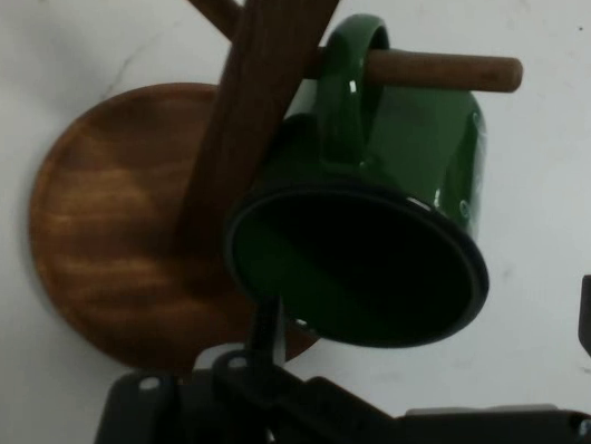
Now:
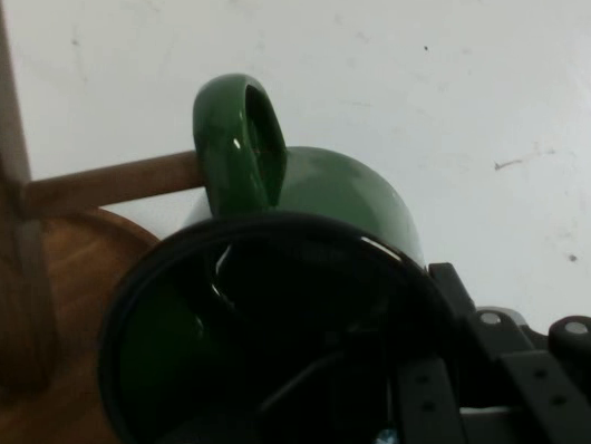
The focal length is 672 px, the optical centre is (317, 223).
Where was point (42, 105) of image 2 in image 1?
hidden
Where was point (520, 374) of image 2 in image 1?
on the gripper
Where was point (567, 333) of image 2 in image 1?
on the gripper
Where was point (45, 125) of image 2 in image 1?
hidden
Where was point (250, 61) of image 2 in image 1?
[427, 14]
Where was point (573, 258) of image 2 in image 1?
out of view
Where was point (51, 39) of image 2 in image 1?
out of view
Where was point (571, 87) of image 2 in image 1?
out of view
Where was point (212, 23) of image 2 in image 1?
out of view
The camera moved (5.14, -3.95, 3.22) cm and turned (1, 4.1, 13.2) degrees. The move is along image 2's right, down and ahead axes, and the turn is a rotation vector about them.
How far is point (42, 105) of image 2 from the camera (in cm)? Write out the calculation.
Match in image 1: hidden, so can't triangulate
Depth ≈ 37.2 cm
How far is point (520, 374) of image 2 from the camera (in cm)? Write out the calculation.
Match in image 1: it moves with the camera, so can't triangulate
Depth ≈ 12.0 cm
